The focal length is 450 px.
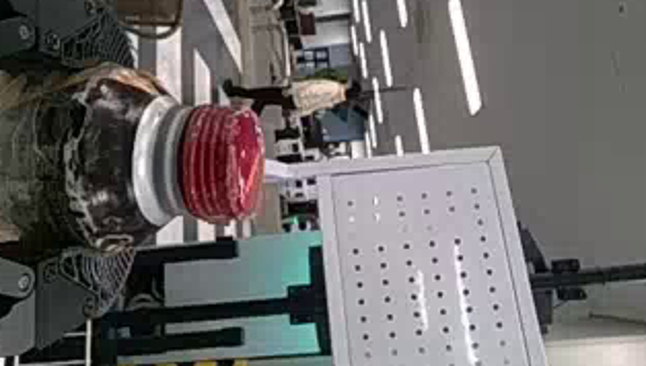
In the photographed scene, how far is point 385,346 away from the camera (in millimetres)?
430

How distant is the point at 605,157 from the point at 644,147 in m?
0.28

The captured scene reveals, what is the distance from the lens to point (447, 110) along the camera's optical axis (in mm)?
5141

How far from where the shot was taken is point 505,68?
3.61 m

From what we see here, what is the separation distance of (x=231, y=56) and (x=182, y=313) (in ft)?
18.04

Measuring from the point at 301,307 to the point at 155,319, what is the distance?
453 millimetres

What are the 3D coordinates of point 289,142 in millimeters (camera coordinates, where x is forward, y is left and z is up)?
(9594, 750, 877)

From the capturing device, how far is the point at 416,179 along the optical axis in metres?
0.46

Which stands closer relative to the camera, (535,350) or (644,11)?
(535,350)

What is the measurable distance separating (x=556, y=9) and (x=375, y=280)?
3003 mm

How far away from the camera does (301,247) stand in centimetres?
220.7

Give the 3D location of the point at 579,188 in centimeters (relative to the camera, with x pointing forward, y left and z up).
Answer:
(275.1, -151.2, -2.5)

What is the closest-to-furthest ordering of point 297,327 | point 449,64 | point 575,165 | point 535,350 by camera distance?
point 535,350, point 297,327, point 575,165, point 449,64

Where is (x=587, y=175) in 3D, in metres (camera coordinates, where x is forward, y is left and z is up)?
(2.665, -1.513, 0.046)

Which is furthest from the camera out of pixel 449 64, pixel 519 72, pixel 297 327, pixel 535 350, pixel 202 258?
pixel 449 64

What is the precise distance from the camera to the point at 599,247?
2.60 metres

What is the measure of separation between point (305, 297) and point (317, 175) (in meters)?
0.94

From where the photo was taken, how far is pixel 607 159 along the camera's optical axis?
2.46 metres

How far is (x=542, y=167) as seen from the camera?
124.37 inches

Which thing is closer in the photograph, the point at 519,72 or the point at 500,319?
the point at 500,319

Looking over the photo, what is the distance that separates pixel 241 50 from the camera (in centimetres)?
695.3

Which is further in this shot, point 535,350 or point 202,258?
point 202,258

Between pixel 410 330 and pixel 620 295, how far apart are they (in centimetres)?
251.2
